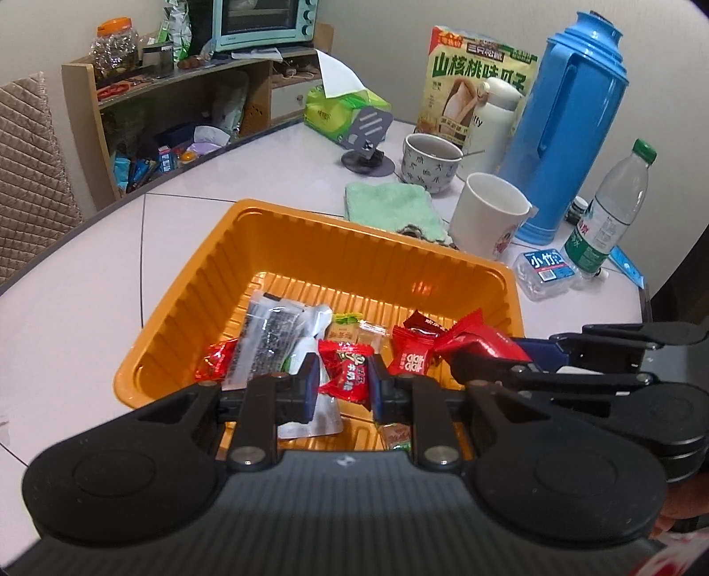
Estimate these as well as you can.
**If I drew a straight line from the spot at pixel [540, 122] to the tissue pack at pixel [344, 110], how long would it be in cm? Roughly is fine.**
approx. 32 cm

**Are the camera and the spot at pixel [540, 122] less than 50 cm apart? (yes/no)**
yes

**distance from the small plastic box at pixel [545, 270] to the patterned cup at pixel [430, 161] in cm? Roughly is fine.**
approx. 21 cm

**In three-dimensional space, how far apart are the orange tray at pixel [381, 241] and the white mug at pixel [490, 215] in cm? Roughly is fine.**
approx. 14 cm

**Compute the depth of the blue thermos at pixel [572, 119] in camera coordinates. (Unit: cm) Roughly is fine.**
approx. 30 cm

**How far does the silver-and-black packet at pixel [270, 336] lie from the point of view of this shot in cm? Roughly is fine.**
approx. 24 cm

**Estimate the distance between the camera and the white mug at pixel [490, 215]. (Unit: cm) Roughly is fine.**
approx. 33 cm

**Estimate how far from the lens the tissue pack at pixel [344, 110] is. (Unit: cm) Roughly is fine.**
approx. 50 cm

